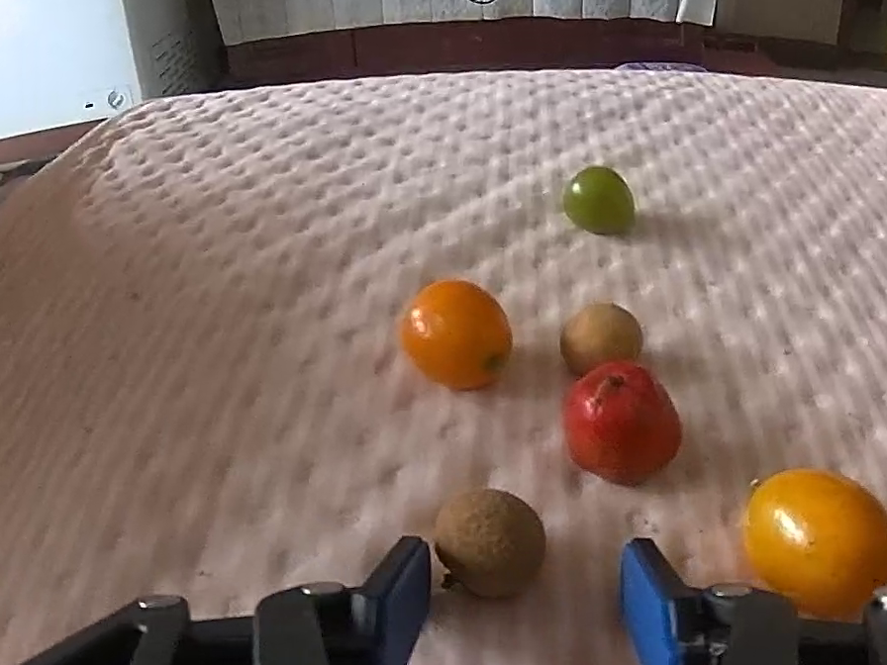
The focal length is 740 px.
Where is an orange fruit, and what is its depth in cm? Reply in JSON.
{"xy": [455, 334], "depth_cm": 21.4}
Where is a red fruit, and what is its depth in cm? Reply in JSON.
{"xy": [622, 420], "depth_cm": 18.5}
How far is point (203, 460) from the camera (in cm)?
20.1
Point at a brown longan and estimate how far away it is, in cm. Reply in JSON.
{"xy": [488, 540], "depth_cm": 16.1}
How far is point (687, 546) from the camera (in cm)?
18.1
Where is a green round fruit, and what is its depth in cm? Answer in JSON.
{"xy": [598, 200], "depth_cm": 28.6}
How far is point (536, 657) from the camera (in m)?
0.16
